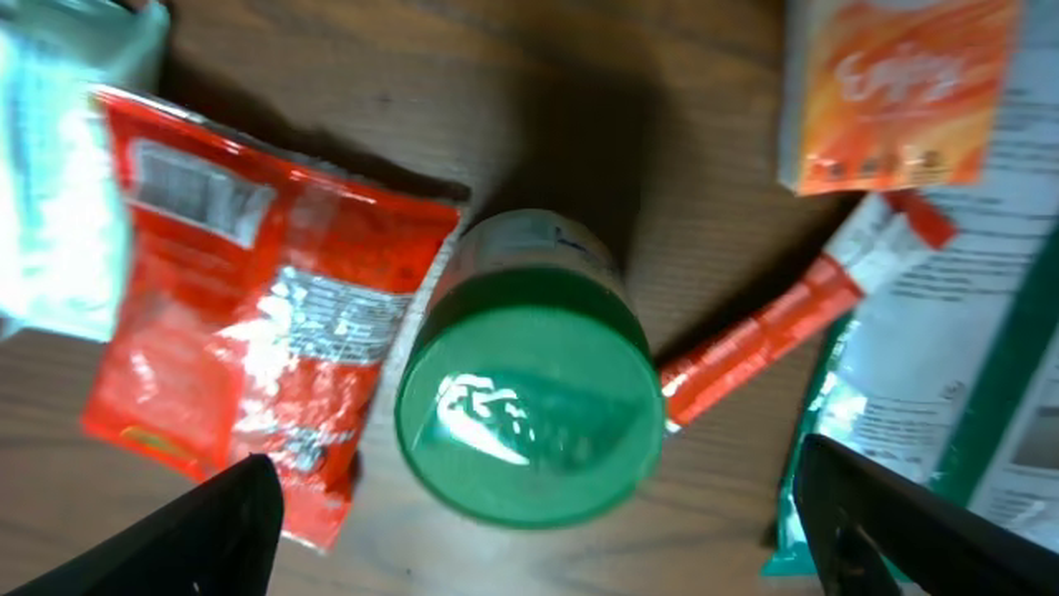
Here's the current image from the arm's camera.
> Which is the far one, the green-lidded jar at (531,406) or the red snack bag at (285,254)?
red snack bag
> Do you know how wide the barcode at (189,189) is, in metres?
0.020
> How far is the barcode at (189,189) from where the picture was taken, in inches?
6.5
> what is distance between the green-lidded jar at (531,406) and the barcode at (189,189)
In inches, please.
5.1
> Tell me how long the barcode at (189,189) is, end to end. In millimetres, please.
41
